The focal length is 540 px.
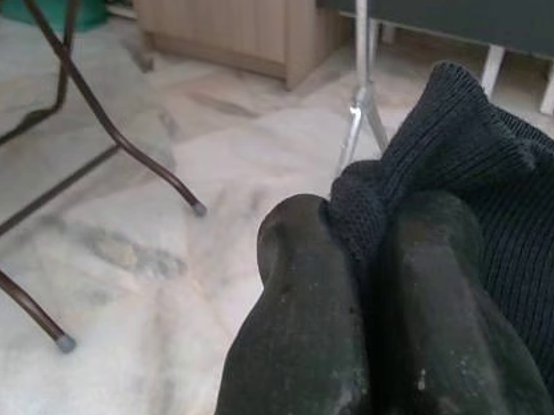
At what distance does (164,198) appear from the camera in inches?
48.15

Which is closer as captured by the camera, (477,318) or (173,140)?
(477,318)

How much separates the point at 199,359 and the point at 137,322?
5.49 inches

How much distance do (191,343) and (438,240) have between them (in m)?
0.912

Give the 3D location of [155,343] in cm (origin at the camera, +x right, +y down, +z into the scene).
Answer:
(-20.7, 23.5, 94.3)

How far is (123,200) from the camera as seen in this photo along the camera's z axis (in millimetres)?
1224

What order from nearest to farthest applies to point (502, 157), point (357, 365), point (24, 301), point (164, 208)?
point (357, 365)
point (502, 157)
point (24, 301)
point (164, 208)

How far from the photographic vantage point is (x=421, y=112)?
3.50 inches

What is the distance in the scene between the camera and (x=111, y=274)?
1.060 meters

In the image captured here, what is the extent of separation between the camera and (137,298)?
1.017 metres

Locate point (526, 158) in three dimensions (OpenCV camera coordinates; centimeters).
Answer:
(4.5, -0.9, 9.2)

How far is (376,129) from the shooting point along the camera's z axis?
3.959ft

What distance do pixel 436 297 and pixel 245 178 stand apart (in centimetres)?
121.4

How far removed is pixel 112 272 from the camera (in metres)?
1.066

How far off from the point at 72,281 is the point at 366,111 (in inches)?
26.57

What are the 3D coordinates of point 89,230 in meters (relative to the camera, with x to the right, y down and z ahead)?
(-0.388, 0.048, 1.152)

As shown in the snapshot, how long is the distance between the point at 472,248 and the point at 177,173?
1240mm

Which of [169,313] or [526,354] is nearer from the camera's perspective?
[526,354]

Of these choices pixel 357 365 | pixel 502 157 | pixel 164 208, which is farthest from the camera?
pixel 164 208

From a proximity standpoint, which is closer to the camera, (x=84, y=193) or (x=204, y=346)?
(x=204, y=346)

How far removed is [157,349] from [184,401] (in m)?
0.111

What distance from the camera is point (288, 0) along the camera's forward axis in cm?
140.3

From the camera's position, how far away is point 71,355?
36.64 inches
